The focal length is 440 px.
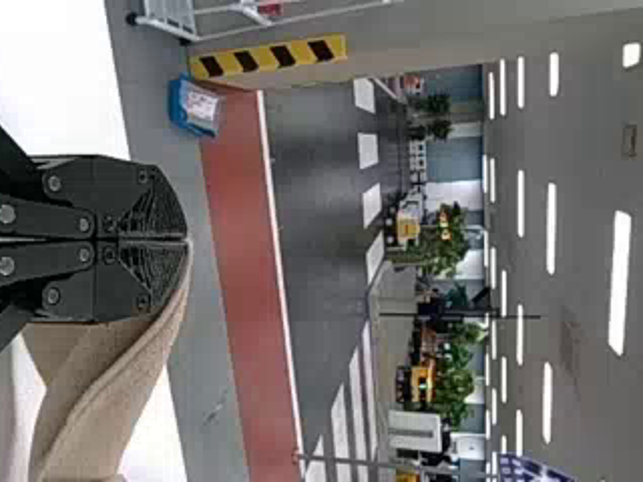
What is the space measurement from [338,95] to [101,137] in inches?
206.21

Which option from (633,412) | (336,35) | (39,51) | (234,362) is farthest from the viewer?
(633,412)

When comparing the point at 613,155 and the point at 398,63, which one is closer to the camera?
the point at 398,63

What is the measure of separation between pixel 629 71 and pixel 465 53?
6.999ft

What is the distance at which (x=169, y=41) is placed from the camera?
2.02 m

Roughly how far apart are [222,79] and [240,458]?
2.19 metres

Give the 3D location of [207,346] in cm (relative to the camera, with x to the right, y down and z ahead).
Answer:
(-58.6, 54.7, 227.0)

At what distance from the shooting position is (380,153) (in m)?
8.92

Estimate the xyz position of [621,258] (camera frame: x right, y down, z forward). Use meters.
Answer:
(2.527, 0.144, 3.570)

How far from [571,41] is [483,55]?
16.52 inches

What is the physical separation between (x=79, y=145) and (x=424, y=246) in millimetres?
9185

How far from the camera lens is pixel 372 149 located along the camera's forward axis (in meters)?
7.98

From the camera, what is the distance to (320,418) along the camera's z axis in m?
4.21

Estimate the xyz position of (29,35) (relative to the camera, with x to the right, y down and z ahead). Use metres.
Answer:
(-0.308, -0.218, 0.461)

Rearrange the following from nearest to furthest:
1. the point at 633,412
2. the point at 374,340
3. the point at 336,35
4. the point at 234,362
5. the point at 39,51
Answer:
the point at 39,51 → the point at 336,35 → the point at 234,362 → the point at 633,412 → the point at 374,340

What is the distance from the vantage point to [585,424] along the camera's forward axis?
471.3 cm

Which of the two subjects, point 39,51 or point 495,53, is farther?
point 495,53

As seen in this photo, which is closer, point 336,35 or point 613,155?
point 336,35

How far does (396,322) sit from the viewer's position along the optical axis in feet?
31.15

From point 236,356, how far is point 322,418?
206.0 centimetres

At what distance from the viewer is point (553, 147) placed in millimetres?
5782

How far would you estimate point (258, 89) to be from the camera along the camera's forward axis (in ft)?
9.19

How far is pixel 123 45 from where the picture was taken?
173.0 centimetres
